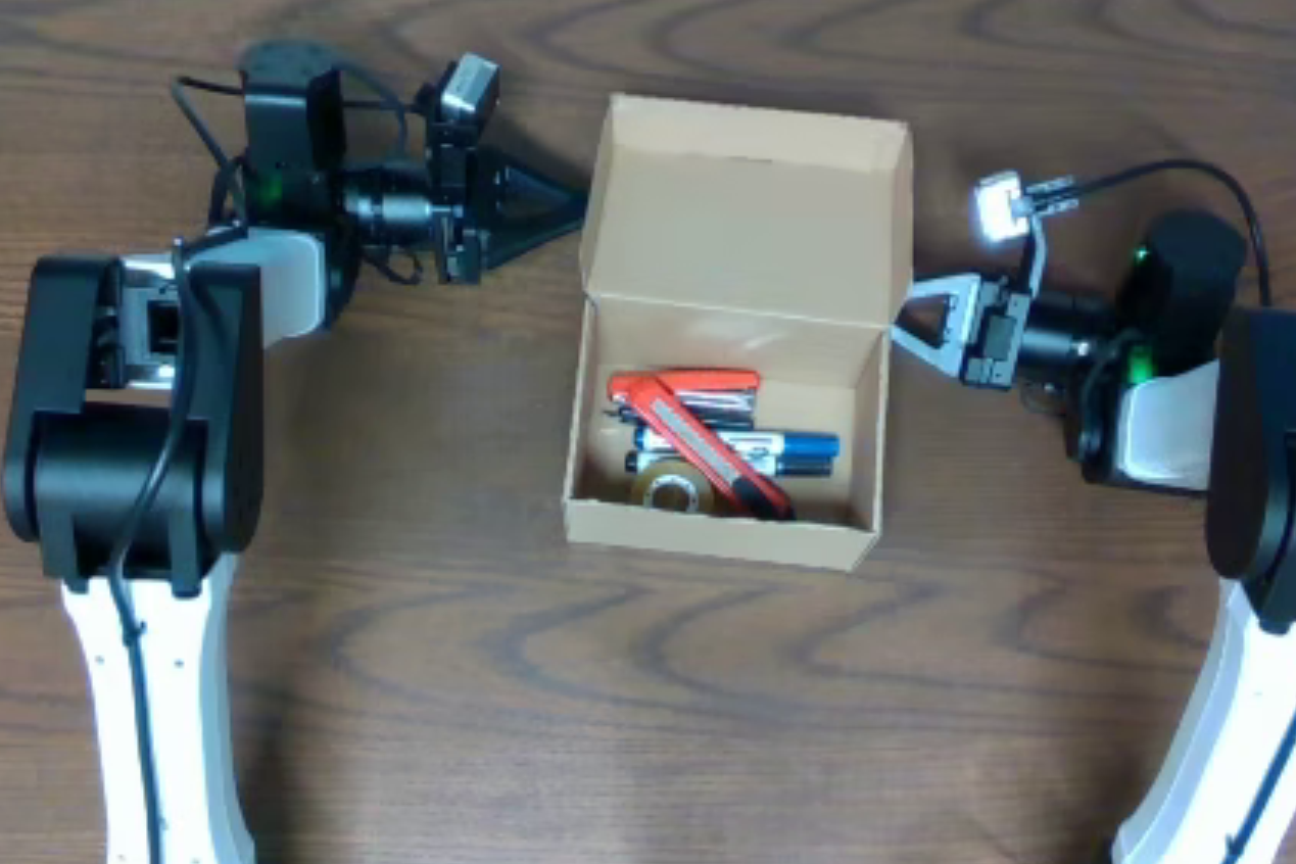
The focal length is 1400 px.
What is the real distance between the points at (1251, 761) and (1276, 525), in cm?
12.8
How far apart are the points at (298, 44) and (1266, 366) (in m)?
0.56
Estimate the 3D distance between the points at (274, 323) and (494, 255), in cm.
20.2
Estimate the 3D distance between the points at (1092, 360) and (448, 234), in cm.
40.5
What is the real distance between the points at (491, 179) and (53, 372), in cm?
36.0
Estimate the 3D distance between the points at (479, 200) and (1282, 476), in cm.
49.3
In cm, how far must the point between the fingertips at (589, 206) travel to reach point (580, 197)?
0.9
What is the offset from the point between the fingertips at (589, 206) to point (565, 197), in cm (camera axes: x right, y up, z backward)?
-1.5, 0.5, 0.6
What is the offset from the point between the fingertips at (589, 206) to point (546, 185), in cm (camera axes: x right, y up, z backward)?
-2.7, 1.2, 0.9
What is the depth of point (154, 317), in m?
0.62
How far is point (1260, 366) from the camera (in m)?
0.59
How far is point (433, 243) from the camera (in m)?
0.88
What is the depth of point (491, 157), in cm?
87.7
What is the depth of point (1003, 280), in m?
0.89
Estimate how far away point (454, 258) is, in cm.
88.7
